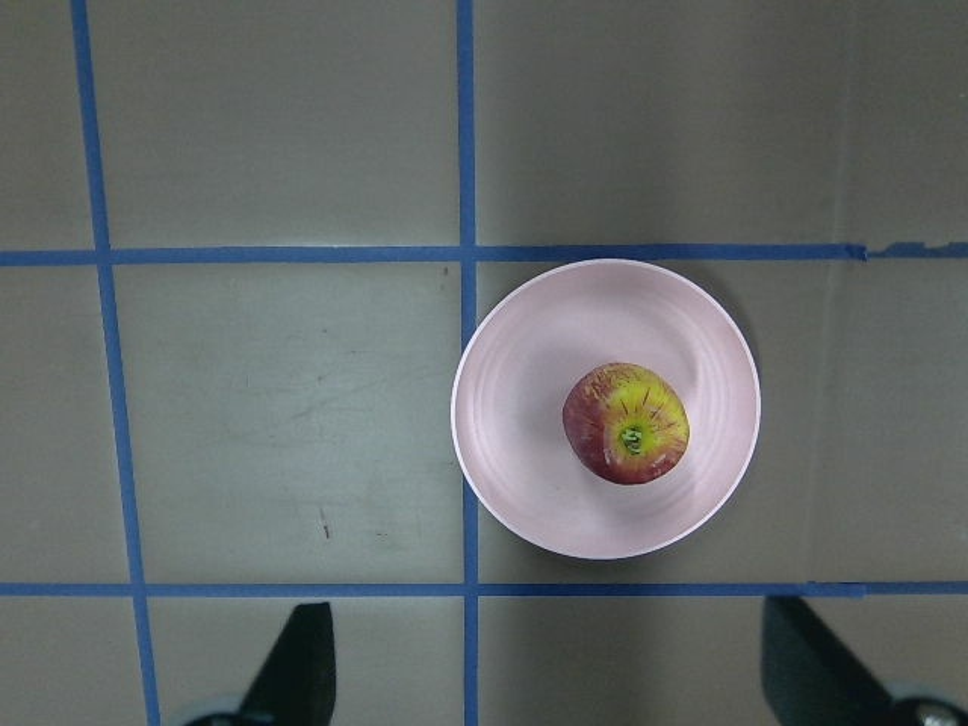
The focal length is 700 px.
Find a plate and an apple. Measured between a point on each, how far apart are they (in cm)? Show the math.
Plate: at (522, 439), depth ≈ 47.8 cm
Apple: at (626, 424), depth ≈ 40.4 cm
Difference across the image ≈ 5.9 cm
Depth difference = 47.8 − 40.4 = 7.4 cm
Distance = √(difference across the image² + depth difference²) = √(5.9² + 7.4²) = 9.5 cm
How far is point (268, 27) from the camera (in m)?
0.435
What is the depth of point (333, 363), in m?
0.475
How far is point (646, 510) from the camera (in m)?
0.482
